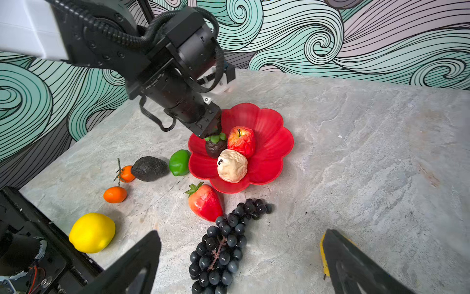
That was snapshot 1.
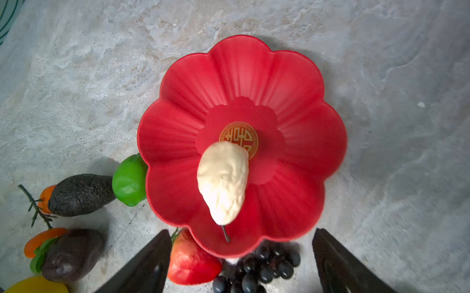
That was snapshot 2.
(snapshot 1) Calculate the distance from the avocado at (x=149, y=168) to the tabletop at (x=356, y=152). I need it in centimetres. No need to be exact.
~49 centimetres
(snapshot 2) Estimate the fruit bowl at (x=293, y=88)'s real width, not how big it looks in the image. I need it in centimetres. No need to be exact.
I'd put it at 24 centimetres.
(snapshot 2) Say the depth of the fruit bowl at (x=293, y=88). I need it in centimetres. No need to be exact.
That's 22 centimetres.
